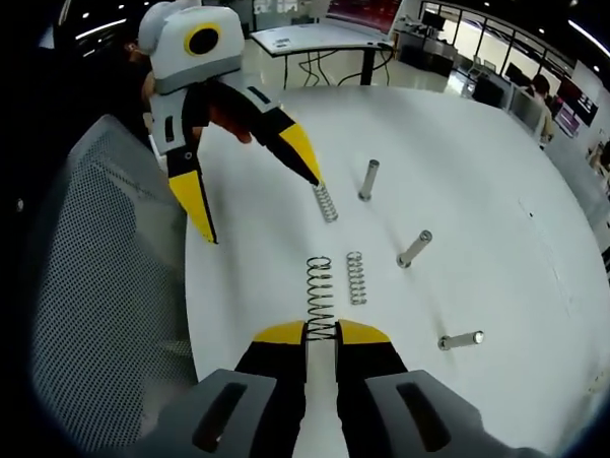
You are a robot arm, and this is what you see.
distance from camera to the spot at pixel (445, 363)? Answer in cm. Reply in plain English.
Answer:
Measured from the camera, the spot at pixel (445, 363) is 15.3 centimetres away.
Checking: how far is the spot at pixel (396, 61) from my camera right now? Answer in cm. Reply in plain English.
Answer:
Seen from the camera, the spot at pixel (396, 61) lies at a depth of 312.8 centimetres.
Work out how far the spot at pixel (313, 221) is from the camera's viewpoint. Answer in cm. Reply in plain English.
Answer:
Relative to the camera, the spot at pixel (313, 221) sits at a depth of 24.6 centimetres.
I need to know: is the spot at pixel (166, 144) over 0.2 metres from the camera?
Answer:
Nope.
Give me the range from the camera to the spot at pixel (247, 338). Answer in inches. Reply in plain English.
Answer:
The camera sees the spot at pixel (247, 338) at a depth of 7.0 inches.
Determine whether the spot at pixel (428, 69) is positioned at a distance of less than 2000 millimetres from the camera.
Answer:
Nope.
